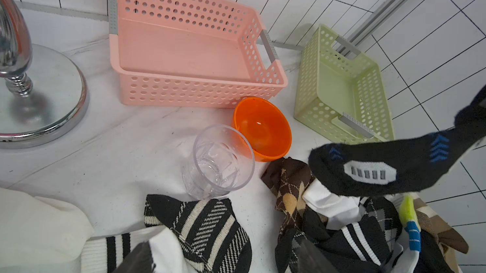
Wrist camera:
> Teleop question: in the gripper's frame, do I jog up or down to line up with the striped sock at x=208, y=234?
down
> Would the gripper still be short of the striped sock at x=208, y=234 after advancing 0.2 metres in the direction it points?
nope
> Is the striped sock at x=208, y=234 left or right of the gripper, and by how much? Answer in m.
0.011 metres left
